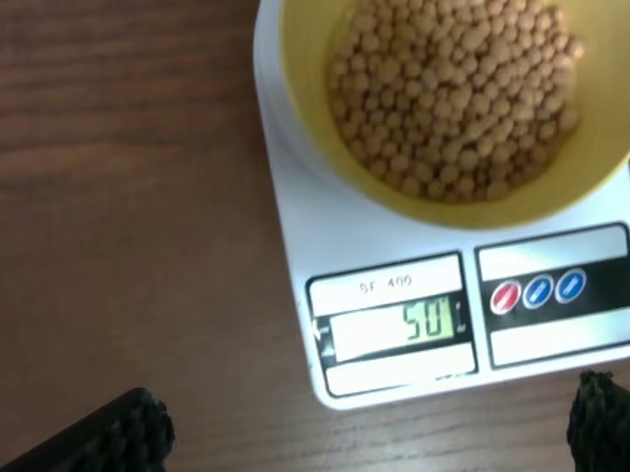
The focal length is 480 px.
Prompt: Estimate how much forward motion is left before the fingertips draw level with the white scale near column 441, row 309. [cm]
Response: approximately 10.3 cm

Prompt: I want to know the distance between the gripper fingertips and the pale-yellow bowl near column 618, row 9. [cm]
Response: approximately 15.5 cm

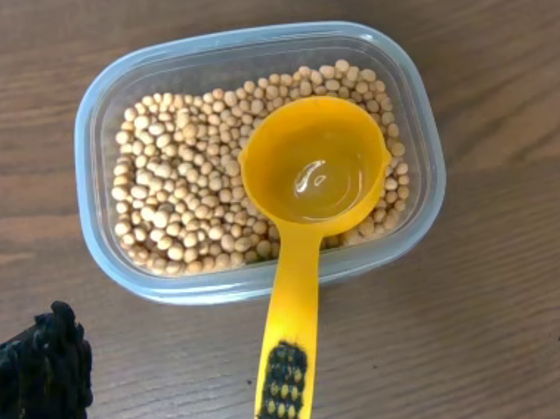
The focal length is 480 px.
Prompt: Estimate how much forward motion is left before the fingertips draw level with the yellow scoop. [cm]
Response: approximately 14.5 cm

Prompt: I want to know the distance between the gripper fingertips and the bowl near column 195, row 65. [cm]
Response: approximately 16.9 cm

